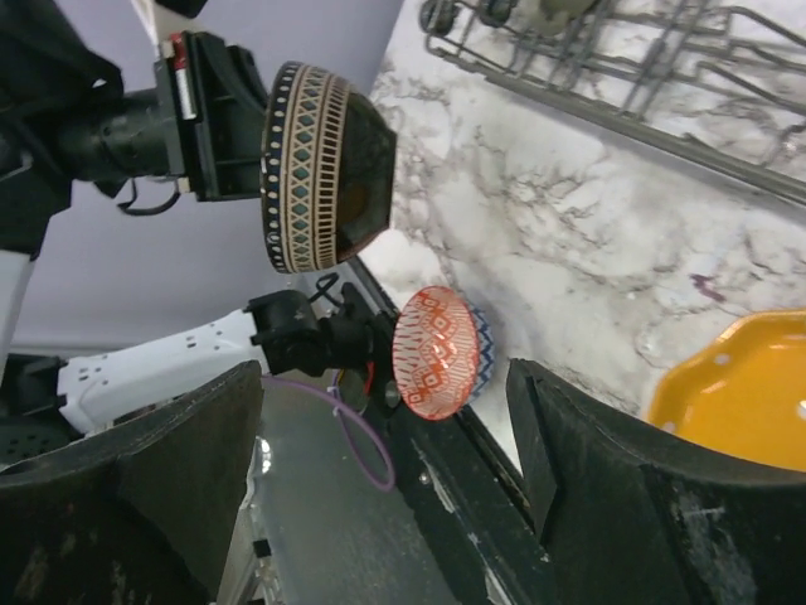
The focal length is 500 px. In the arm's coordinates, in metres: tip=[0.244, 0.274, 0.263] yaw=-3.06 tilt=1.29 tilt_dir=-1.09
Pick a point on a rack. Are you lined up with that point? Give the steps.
Rack: pixel (670, 76)
Going straight down, the gripper lands at: (688, 385)
Gap right in the picture ≈ -0.004 m
Gap up in the picture ≈ 0.209 m
Picture right, in the arm's axes = (cos(yaw), sin(yaw)) = (cos(-3.06), sin(-3.06)) = (-0.997, -0.082)
Picture up, in the arm's axes = (-sin(yaw), cos(yaw)) = (0.082, -0.997)
Move = gap right × picture right + gap up × picture up = -0.004 × (-0.997, -0.082) + 0.209 × (0.082, -0.997) = (0.021, -0.208) m
Goal = tip + move = (0.244, 0.274) + (0.021, -0.208) = (0.265, 0.066) m
Length of the move = √(0.021² + (-0.208)²) = 0.209 m
Lined up (within 0.02 m)? 0.209 ≥ 0.02, so no
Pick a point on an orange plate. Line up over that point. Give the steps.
Orange plate: pixel (734, 400)
Going straight down, the gripper lands at: (688, 385)
Gap right in the picture ≈ 0.017 m
Gap up in the picture ≈ -0.007 m
Picture right, in the arm's axes = (cos(yaw), sin(yaw)) = (cos(-3.06), sin(-3.06)) = (-0.997, -0.082)
Picture up, in the arm's axes = (-sin(yaw), cos(yaw)) = (0.082, -0.997)
Move = gap right × picture right + gap up × picture up = 0.017 × (-0.997, -0.082) + (-0.007) × (0.082, -0.997) = (-0.018, 0.006) m
Goal = tip + move = (0.244, 0.274) + (-0.018, 0.006) = (0.226, 0.280) m
Length of the move = √((-0.018)² + 0.006²) = 0.019 m
Lined up before moving (within 0.02 m)? 0.019 < 0.02, so yes
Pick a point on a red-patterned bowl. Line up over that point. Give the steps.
Red-patterned bowl: pixel (435, 343)
Going straight down, the gripper lands at: (688, 385)
Gap right in the picture ≈ -0.253 m
Gap up in the picture ≈ 0.058 m
Picture right, in the arm's axes = (cos(yaw), sin(yaw)) = (cos(-3.06), sin(-3.06)) = (-0.997, -0.082)
Picture up, in the arm's axes = (-sin(yaw), cos(yaw)) = (0.082, -0.997)
Move = gap right × picture right + gap up × picture up = -0.253 × (-0.997, -0.082) + 0.058 × (0.082, -0.997) = (0.257, -0.037) m
Goal = tip + move = (0.244, 0.274) + (0.257, -0.037) = (0.501, 0.237) m
Length of the move = √(0.257² + (-0.037)²) = 0.260 m
Lined up before moving (within 0.02 m)? 0.260 ≥ 0.02, so no
